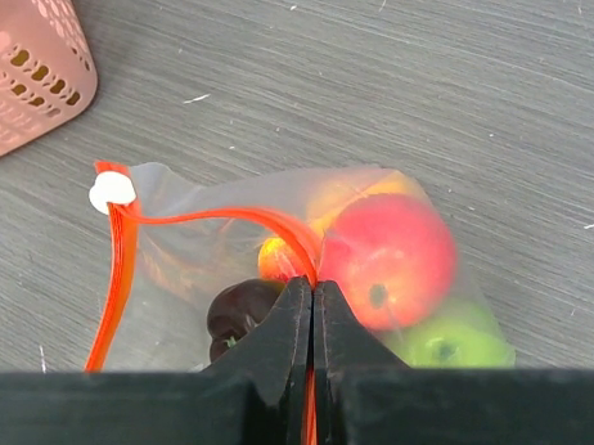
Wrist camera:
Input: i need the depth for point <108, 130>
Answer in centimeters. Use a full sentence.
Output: The camera is separated from point <108, 130> by 46.7 centimeters.
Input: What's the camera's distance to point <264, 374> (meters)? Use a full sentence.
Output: The camera sees point <264, 374> at a depth of 0.079 meters.
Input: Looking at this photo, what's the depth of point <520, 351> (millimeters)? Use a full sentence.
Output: Relative to the camera, point <520, 351> sits at a depth of 350 millimeters.
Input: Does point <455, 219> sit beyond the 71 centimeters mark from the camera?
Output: No.
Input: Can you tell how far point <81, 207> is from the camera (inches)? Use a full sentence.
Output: The depth of point <81, 207> is 17.7 inches.
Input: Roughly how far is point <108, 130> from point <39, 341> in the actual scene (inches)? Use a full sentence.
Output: Going straight from point <108, 130> to point <39, 341> covers 7.5 inches.
